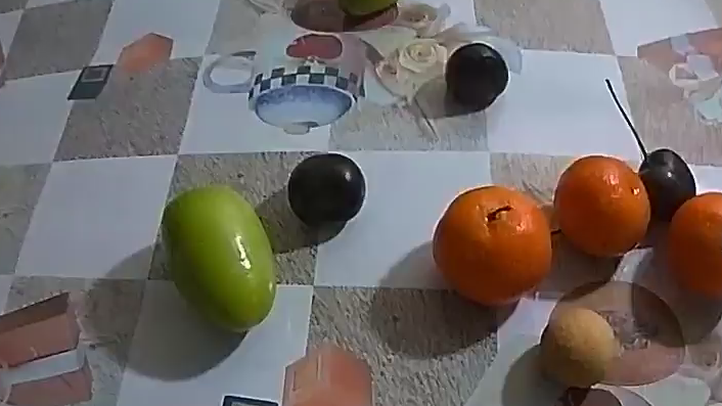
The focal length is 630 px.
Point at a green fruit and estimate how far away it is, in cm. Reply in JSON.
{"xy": [220, 259], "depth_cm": 20.8}
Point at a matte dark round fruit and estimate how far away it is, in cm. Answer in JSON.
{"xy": [327, 185], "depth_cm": 22.6}
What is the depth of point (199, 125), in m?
0.28
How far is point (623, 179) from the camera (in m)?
0.19
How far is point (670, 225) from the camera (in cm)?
19.3
